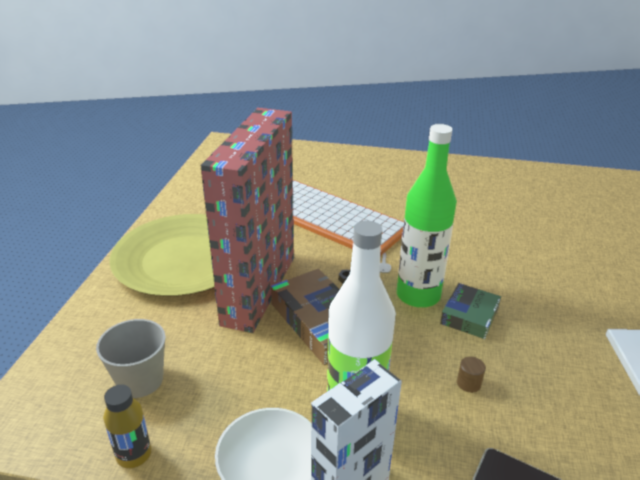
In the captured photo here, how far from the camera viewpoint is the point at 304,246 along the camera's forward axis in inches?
43.30

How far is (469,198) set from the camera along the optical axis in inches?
49.54

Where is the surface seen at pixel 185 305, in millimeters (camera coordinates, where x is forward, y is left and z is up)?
(955, 222, -108)

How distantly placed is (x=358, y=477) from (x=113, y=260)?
60.6cm

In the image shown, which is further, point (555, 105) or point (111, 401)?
point (555, 105)

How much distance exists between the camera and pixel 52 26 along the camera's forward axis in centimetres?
353.8

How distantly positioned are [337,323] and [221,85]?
3.560 metres

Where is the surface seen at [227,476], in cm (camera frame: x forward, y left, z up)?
(67.7, 10.8, -27.7)

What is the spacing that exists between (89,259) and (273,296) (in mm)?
1657

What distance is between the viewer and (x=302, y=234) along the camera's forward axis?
3.719 feet

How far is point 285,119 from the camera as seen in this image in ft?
2.896

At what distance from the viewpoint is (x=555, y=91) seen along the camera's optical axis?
4059 mm

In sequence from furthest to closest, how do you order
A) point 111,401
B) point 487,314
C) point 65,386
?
point 487,314 > point 65,386 > point 111,401

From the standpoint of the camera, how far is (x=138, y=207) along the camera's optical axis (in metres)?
2.695

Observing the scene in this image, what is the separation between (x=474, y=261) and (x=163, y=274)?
56.3 centimetres

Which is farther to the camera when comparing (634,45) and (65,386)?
(634,45)

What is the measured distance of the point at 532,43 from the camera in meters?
4.222
